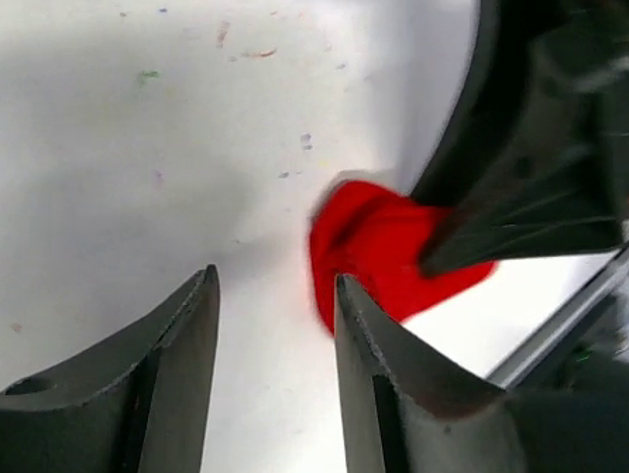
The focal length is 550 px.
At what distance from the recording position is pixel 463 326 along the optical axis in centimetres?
31.8

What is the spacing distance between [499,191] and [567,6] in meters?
0.063

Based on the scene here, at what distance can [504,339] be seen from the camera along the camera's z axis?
359 mm

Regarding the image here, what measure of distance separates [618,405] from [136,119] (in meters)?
0.152

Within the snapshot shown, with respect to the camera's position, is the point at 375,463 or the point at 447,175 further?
the point at 447,175

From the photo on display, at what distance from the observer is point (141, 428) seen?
7.8cm

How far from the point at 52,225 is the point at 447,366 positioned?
0.115 m

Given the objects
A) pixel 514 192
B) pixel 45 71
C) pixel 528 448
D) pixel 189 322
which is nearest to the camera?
pixel 528 448

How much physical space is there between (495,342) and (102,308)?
0.262m

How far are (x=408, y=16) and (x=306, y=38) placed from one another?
60 mm

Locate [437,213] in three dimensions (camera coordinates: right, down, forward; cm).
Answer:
(5.0, -0.9, 22.4)

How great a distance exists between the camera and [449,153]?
0.694ft

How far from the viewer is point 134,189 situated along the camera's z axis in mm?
164

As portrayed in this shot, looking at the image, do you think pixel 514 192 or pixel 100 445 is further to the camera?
pixel 514 192

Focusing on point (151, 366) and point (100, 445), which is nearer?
point (100, 445)

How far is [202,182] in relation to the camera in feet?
0.592

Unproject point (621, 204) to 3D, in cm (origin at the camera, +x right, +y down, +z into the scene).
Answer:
(9.9, -1.1, 18.0)

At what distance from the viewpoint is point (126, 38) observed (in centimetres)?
15.3

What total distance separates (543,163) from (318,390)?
0.135m

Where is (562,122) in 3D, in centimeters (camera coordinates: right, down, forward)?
(6.6, -3.1, 14.8)

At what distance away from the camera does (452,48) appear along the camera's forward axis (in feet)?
0.853

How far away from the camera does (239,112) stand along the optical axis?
0.605 feet

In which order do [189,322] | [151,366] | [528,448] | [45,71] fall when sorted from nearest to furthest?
[528,448] → [151,366] → [189,322] → [45,71]
